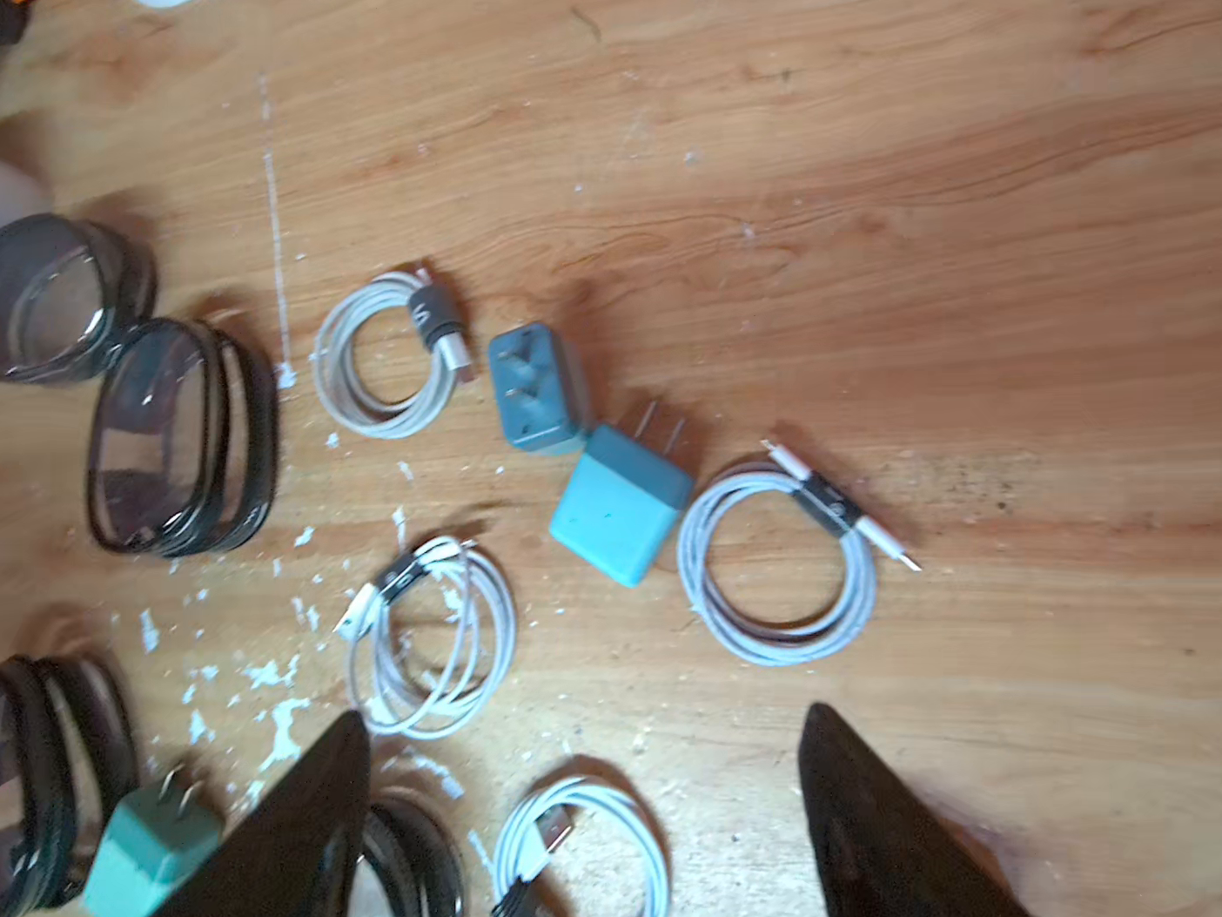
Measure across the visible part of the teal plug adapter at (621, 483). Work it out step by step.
True size ≈ 4.1 cm
Edge pixels: (580, 460), (679, 516)
Apparent size = √((679 − 580)² + (516 − 460)²) = 114 px
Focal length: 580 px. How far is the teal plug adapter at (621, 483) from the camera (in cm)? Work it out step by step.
Depth = focal length × true size / apparent size = 580 × 4.1 / 114 = 20.9 cm
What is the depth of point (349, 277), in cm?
30.0
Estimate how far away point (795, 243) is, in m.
0.239
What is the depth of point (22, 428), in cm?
34.9
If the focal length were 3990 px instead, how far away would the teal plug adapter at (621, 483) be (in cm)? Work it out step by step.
Depth = focal length × true size / apparent size = 3990 × 4.1 / 114 = 143.5 cm
